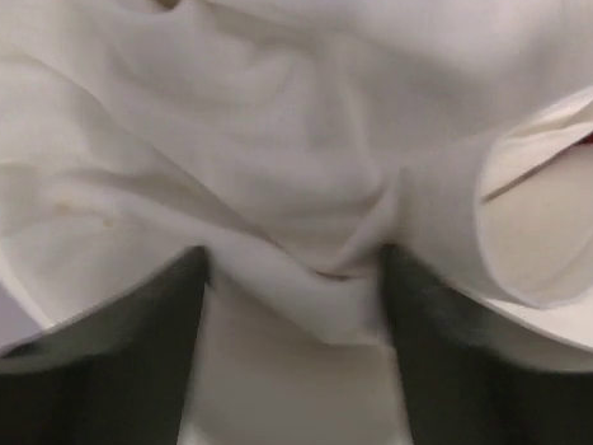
how far away is pixel 376,331 from the camera in this shot
13.9 centimetres
What's the camera's distance to pixel 544,115?
14.2 centimetres
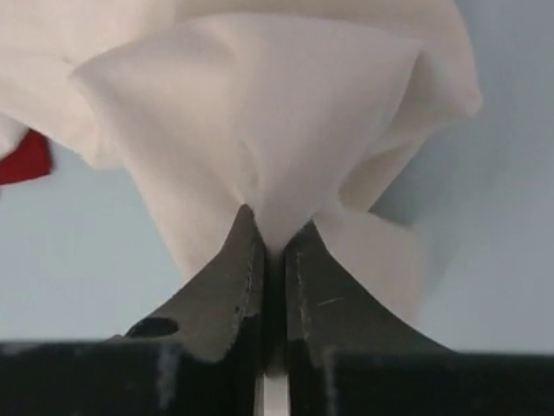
how far away is pixel 2,11 from the camera in this shot
20.1 centimetres
What's the camera's distance to pixel 502,30?
21.2 centimetres
